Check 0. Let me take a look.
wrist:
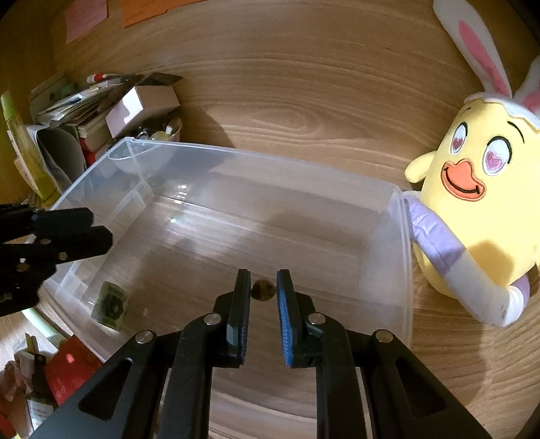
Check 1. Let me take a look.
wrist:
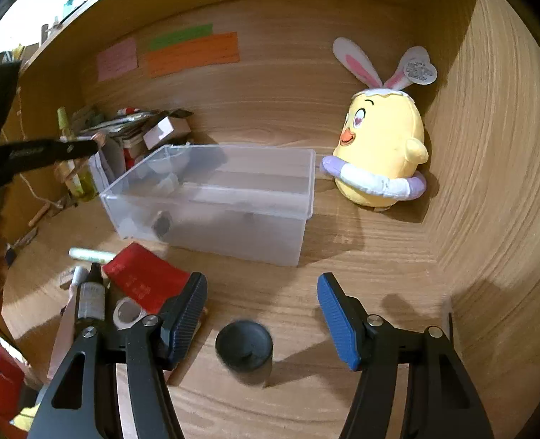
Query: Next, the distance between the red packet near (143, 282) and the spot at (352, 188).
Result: 0.267 m.
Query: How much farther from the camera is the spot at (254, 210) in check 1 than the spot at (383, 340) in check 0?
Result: 0.132 m.
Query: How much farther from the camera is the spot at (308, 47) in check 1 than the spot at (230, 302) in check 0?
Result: 0.201 m.
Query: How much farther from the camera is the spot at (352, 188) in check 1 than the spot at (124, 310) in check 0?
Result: 0.137 m.
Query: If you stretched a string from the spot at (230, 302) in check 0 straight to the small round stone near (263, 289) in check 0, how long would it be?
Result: 0.037 m.
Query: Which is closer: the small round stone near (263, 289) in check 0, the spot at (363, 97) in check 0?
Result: The small round stone near (263, 289) in check 0.
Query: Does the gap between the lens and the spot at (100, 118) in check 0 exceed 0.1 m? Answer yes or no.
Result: Yes.
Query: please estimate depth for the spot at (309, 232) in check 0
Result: 0.201 m.
